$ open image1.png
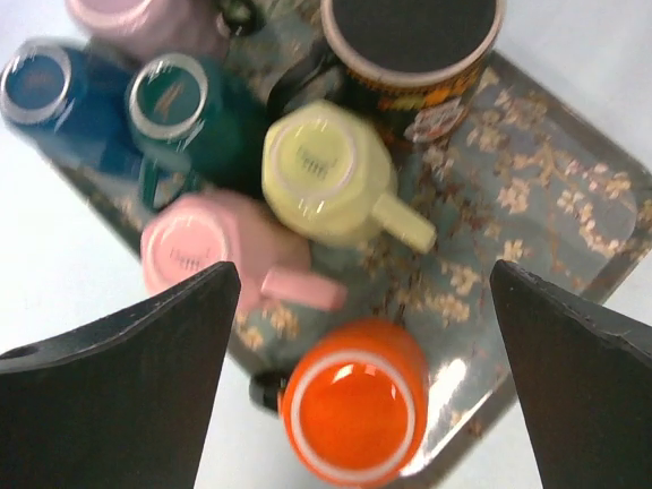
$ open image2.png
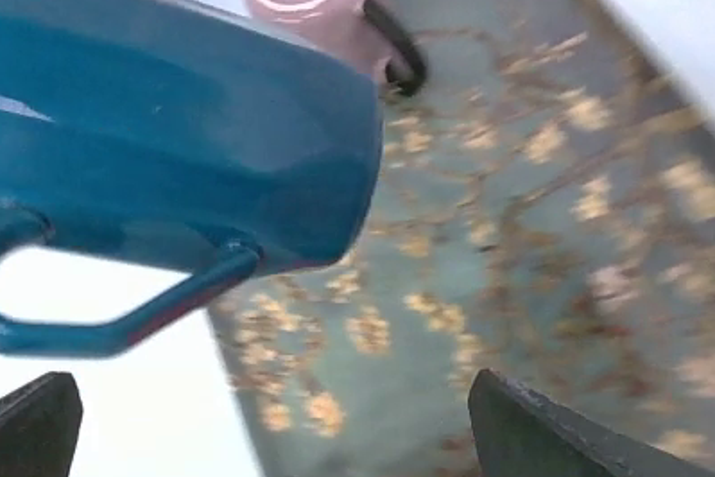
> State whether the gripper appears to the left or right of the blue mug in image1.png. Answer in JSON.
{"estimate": "right"}
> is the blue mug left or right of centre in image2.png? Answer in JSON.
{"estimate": "left"}
